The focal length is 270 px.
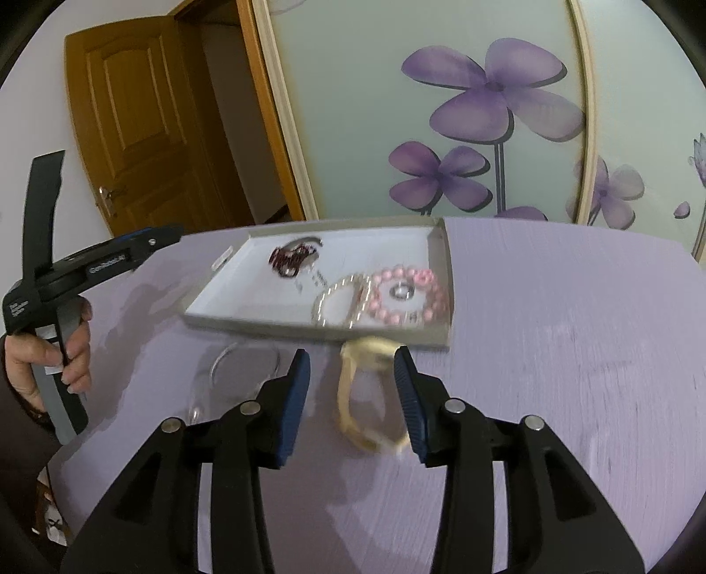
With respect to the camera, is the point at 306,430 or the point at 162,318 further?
the point at 162,318

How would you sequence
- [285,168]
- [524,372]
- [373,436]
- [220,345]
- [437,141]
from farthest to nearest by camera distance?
1. [285,168]
2. [437,141]
3. [220,345]
4. [524,372]
5. [373,436]

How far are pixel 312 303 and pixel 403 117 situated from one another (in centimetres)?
55.3

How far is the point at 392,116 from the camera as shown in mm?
579

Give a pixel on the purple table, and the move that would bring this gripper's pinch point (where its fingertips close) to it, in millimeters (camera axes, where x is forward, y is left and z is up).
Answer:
(552, 309), offset (80, -190, 15)

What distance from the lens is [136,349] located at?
0.271 m

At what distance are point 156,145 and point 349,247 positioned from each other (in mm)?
1464

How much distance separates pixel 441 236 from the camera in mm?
323

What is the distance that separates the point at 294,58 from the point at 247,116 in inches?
68.51

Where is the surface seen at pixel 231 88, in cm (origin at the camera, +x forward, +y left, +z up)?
(157.3, 95.5, 156.6)

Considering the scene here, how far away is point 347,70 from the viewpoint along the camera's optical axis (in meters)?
0.521

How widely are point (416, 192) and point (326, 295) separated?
536mm

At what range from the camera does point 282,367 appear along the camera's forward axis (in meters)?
0.222

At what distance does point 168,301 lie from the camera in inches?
13.59

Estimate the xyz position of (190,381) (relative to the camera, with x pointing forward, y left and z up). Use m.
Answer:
(0.222, 0.159, -0.093)

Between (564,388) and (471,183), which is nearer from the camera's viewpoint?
(564,388)

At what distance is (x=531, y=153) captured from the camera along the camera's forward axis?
1.717 ft

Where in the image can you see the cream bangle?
[366, 398]

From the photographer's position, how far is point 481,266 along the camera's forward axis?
279mm
